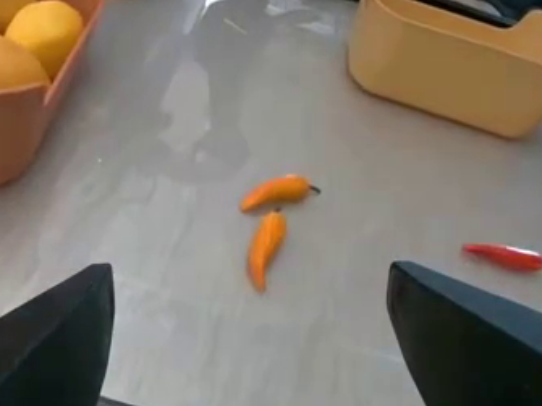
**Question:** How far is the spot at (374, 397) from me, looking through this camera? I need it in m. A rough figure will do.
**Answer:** The depth is 0.27 m.

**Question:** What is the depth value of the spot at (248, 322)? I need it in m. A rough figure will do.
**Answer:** That's 0.27 m.

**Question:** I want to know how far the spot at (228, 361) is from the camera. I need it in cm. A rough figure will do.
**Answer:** It's 25 cm away.

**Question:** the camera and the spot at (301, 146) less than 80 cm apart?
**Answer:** Yes.

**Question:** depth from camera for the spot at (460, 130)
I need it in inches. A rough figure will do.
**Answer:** Estimated at 20 in.

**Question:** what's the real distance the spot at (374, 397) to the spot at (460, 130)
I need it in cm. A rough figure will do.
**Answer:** Straight line: 30 cm.

